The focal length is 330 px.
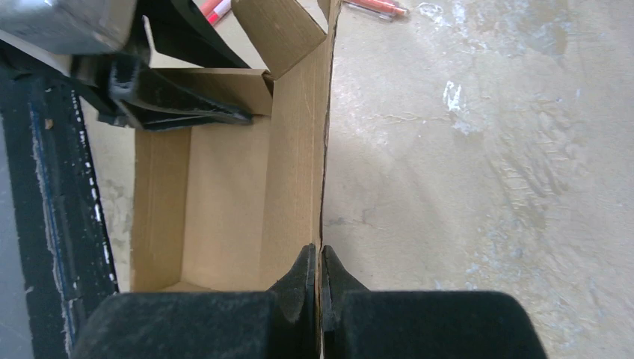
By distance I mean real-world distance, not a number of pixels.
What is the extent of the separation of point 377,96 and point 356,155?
0.171 ft

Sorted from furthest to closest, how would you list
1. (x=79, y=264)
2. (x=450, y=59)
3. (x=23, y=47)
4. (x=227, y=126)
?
1. (x=79, y=264)
2. (x=227, y=126)
3. (x=450, y=59)
4. (x=23, y=47)

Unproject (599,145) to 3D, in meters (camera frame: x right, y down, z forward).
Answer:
(0.192, -0.027, 0.222)

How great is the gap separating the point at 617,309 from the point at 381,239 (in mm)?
156

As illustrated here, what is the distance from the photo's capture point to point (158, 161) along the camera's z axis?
0.266 metres

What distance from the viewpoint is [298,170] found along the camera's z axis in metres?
0.188

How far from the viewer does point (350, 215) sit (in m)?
0.265

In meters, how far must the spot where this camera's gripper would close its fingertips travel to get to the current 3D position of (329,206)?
0.123

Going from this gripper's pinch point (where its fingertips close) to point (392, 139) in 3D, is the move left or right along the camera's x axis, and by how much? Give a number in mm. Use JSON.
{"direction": "right", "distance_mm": 59}

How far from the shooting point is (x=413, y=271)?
24.5 centimetres

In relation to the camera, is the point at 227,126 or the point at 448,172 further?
the point at 227,126

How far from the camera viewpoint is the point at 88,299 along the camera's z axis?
12.83 inches

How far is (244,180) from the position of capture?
0.923 feet

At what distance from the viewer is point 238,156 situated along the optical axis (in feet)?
0.925

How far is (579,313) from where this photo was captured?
213 millimetres

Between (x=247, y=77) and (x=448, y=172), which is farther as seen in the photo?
(x=448, y=172)

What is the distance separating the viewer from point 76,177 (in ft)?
1.162

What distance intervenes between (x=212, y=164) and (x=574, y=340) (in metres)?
0.299

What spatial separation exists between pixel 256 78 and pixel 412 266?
178mm

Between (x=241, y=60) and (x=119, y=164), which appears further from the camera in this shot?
(x=119, y=164)

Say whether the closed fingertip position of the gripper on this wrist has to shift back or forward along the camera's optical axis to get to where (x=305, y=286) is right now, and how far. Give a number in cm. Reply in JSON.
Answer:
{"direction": "back", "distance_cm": 6.0}

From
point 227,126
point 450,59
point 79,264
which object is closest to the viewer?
point 450,59

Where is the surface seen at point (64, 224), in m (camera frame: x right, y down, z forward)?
(-0.280, 0.043, 0.347)

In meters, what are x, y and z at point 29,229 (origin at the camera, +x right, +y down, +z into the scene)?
(-0.327, 0.051, 0.357)

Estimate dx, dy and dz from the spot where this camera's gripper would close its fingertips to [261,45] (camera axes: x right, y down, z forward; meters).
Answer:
(-0.035, -0.109, 0.047)

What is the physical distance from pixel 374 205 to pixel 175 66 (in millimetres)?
248

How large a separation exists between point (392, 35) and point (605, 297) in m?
0.246
